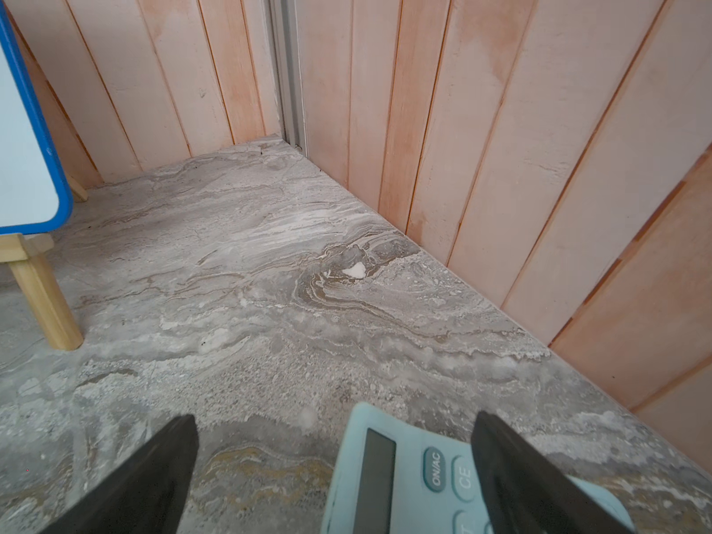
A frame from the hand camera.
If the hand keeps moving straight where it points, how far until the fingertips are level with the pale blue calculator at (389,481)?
19 millimeters.
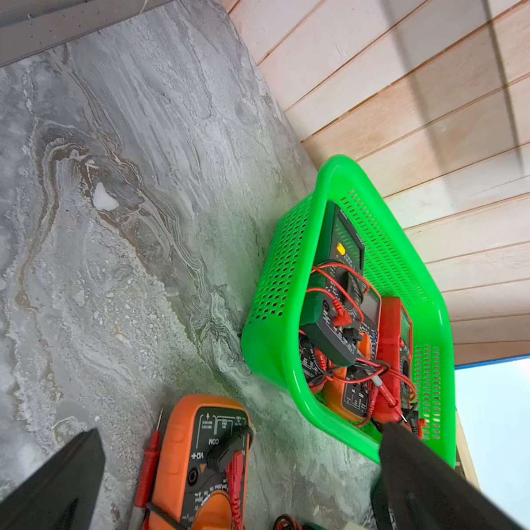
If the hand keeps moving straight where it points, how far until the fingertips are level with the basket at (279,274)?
184 millimeters.
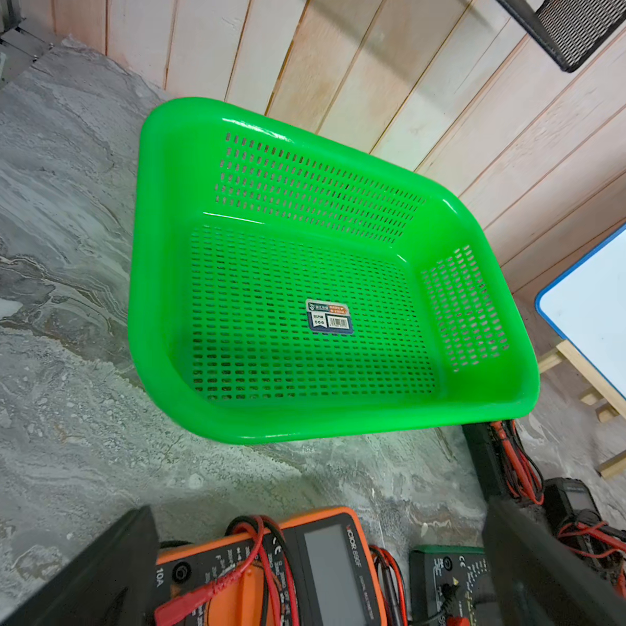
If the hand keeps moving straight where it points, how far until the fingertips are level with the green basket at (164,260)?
147 millimeters.
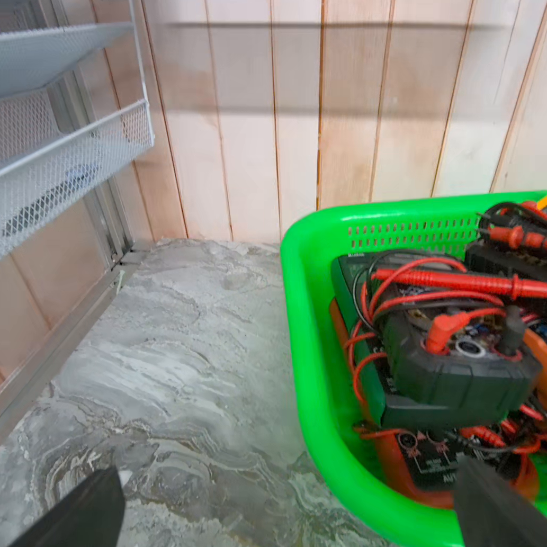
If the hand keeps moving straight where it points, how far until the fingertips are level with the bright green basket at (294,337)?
113 millimeters.
